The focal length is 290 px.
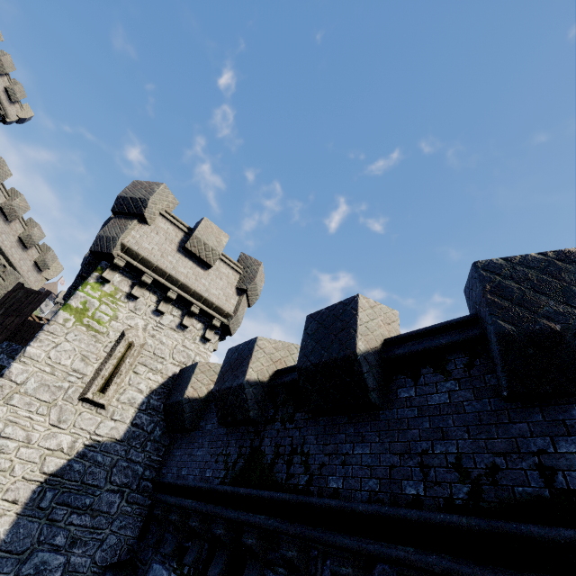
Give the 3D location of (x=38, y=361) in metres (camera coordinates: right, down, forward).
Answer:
(-6.57, 1.93, 7.58)

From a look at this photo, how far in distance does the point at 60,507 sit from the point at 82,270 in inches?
280

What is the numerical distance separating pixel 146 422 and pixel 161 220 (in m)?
7.21

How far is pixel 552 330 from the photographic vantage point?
10.4ft

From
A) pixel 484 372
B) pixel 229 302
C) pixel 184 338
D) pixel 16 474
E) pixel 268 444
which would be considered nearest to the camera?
pixel 484 372

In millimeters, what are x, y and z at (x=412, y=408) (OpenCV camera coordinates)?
(1779, 1714, 4109)

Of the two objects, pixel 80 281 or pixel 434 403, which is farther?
pixel 80 281

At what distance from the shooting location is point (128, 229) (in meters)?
10.0

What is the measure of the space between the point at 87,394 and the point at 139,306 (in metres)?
3.07

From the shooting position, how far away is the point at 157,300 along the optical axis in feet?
34.3

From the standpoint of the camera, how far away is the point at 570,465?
272cm

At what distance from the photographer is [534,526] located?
2643mm

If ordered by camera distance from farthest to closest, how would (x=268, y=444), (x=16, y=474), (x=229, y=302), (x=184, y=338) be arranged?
1. (x=229, y=302)
2. (x=184, y=338)
3. (x=16, y=474)
4. (x=268, y=444)

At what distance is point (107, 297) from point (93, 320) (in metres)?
0.88

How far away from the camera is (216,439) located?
7.19 meters

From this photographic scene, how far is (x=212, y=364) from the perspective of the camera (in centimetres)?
934

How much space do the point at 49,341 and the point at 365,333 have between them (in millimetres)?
8442

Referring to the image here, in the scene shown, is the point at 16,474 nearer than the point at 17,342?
Yes

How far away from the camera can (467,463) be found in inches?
130

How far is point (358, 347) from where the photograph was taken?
4555 mm

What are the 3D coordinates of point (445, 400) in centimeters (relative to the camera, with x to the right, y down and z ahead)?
(211, 150, 385)

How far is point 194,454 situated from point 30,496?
11.9 feet
